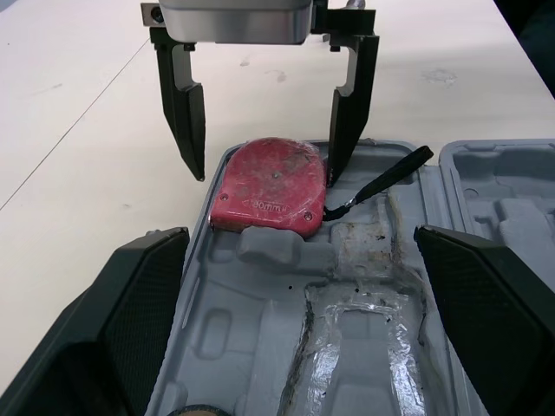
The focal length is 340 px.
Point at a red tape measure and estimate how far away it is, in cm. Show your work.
Position in the image: (270, 186)
Opposite edges: (222, 180), (325, 190)
Size in the image = sqrt((325 - 222)^2 + (190 - 180)^2) = 103 px
Real size ≈ 5.8 cm
Depth = focal length * real size / size in the image = 340 * 5.8 / 103 = 19.1 cm
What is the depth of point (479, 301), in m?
0.071
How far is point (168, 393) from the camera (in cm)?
14.3
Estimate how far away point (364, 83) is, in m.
0.156
